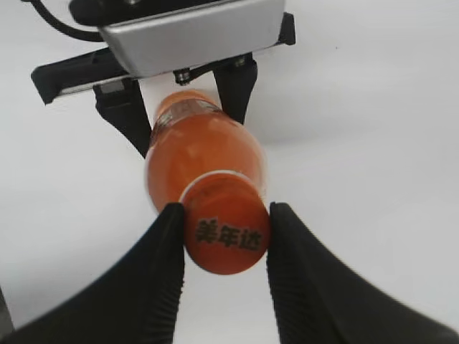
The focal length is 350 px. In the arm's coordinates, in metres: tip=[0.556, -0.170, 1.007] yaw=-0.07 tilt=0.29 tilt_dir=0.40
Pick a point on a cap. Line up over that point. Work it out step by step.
Cap: pixel (224, 233)
Going straight down, the gripper lands at: (227, 232)
Gap right in the picture ≈ -0.005 m
Gap up in the picture ≈ 0.008 m
Picture right, in the arm's axes = (cos(yaw), sin(yaw)) = (cos(-0.07), sin(-0.07)) = (0.998, -0.070)
Picture up, in the arm's axes = (-sin(yaw), cos(yaw)) = (0.070, 0.998)
Move = gap right × picture right + gap up × picture up = -0.005 × (0.998, -0.070) + 0.008 × (0.070, 0.998) = (-0.004, 0.008) m
Target = tip + move = (0.556, -0.170) + (-0.004, 0.008) = (0.552, -0.162) m
Length of the move = √((-0.004)² + 0.008²) = 0.009 m
Lined up before the move (within 0.02 m)? 0.009 < 0.02, so yes
